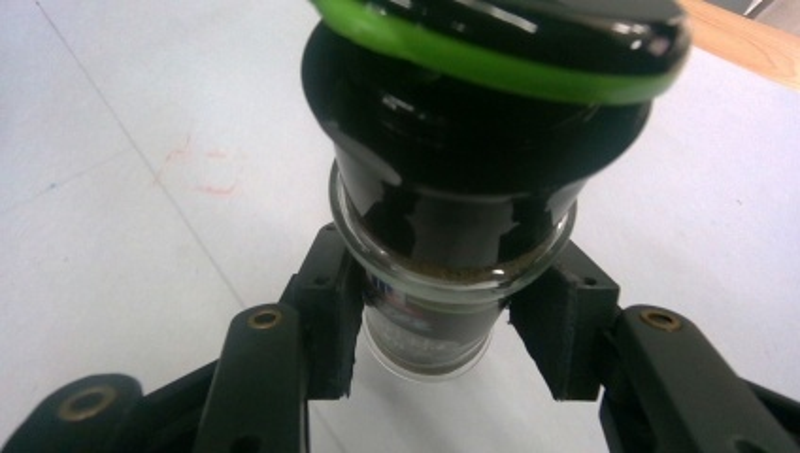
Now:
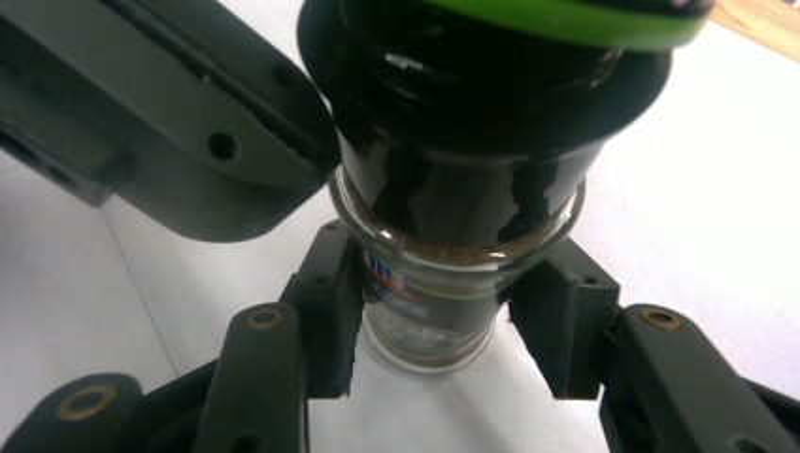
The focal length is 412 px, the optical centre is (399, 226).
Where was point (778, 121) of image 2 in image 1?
[689, 97]
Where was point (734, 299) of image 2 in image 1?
[651, 226]
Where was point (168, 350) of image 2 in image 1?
[231, 286]
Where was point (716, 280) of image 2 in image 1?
[638, 214]
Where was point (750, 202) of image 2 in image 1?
[666, 158]
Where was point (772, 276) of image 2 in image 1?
[680, 209]
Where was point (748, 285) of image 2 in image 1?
[662, 216]
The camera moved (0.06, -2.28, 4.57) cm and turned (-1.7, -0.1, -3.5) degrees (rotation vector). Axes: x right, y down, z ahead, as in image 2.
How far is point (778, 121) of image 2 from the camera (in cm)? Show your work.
In image 1: (689, 97)
Lens distortion: small
Corrected for the turn = (689, 97) rotated by (1.7, 0.1, 3.5) degrees = (701, 102)
Shift in x = 701 - 778 = -77 px
Pixels from centre = 701 - 399 = 302 px
Depth = (focal length * move right - pixels from centre * move ahead) / shift = (412 * 0.06 - 302 * 4.57) / (-77) = (24.72 - 1380.14) / (-77) = -1355.42 / (-77) = 17.6 cm
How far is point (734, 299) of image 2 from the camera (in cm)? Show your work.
In image 1: (651, 226)
Lens distortion: small
Corrected for the turn = (651, 226) rotated by (1.7, 0.1, 3.5) degrees = (652, 229)
Shift in x = 652 - 734 = -82 px
Pixels from centre = 652 - 399 = 253 px
Depth = (focal length * move right - pixels from centre * move ahead) / shift = (412 * 0.06 - 253 * 4.57) / (-82) = (24.72 - 1156.21) / (-82) = -1131.49 / (-82) = 13.8 cm
